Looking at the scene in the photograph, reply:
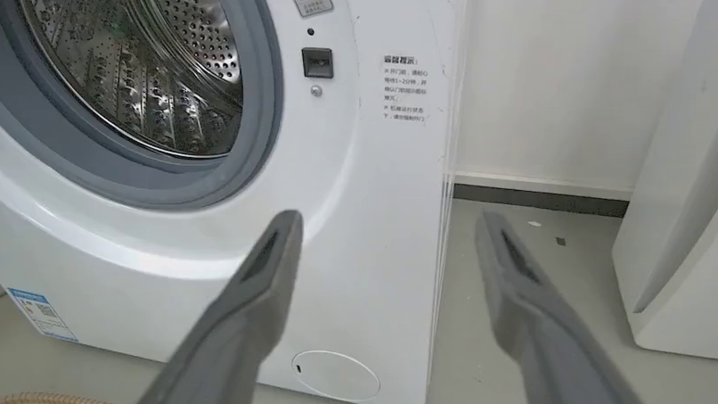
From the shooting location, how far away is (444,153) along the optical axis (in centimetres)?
32.3

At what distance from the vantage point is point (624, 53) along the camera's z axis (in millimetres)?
694

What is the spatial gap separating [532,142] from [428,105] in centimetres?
60.8

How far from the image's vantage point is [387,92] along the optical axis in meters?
0.303

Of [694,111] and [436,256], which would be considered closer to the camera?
[436,256]

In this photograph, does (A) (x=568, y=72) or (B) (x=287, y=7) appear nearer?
(B) (x=287, y=7)

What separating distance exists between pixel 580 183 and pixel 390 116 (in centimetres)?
68.4

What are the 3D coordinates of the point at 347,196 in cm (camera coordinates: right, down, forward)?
(-0.9, -0.4, 36.7)

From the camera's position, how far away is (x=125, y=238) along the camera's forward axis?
515mm

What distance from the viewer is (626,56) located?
2.279 ft

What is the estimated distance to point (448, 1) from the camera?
25.9cm

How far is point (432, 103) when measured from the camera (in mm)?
300

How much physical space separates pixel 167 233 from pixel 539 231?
0.684 metres

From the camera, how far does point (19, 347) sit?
0.715 metres

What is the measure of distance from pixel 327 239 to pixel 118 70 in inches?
14.51

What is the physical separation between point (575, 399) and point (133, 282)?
55.4 cm

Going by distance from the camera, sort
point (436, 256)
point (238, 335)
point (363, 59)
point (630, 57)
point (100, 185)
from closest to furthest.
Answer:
1. point (238, 335)
2. point (363, 59)
3. point (436, 256)
4. point (100, 185)
5. point (630, 57)

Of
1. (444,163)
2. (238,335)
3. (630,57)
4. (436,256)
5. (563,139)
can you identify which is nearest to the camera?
(238,335)

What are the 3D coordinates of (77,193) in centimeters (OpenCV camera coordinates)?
(-30.8, -0.9, 49.1)

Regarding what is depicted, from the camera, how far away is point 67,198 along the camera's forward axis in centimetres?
50.2

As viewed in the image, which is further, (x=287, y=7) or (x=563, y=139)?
(x=563, y=139)

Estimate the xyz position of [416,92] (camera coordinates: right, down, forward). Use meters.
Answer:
(0.040, -0.075, 0.298)

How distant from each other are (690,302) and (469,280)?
0.329 meters
